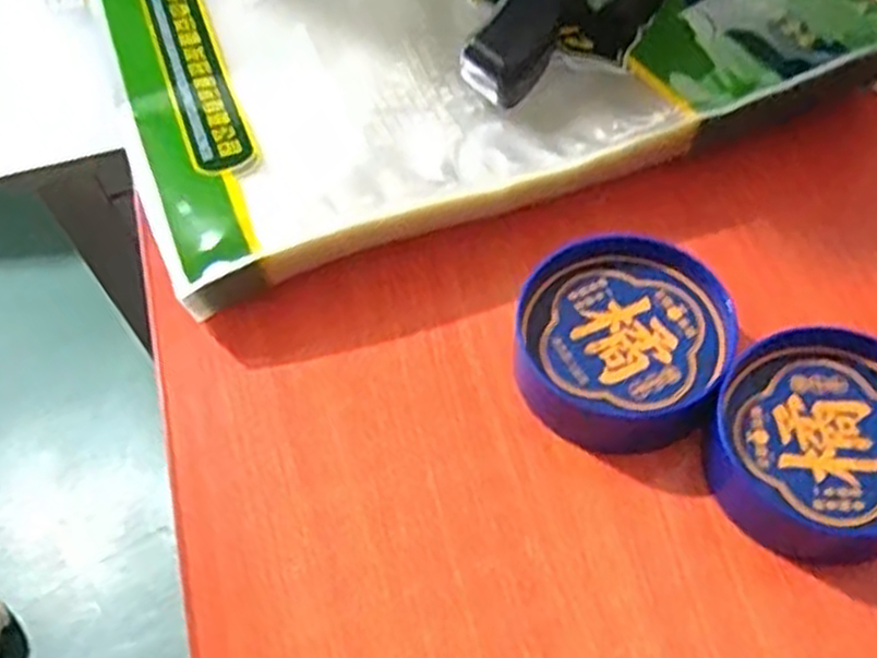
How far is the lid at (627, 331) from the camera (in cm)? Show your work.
Edges: (513, 341), (739, 341)
Physical span ≈ 10.0 cm
Apparent span = 739 − 513 = 226 px
Focal length ≈ 860 px
Depth = focal length × physical span ÷ apparent span = 860 × 10.0 ÷ 226 = 38.1 cm
